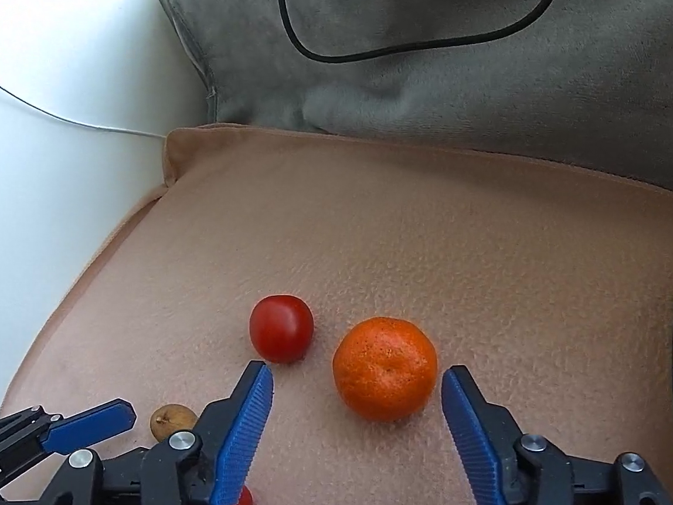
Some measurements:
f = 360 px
Is the red tomato at 281,319 too wide to fit between gripper fingers that open to 5.4 centimetres? Answer yes or no.
no
To reach the red tomato at 281,319, does the small brown fruit at 173,417 need to go left or right, judging by the image?
right
quick one: in the image, would the small brown fruit at 173,417 go down or up to get to the red tomato at 281,319?
up
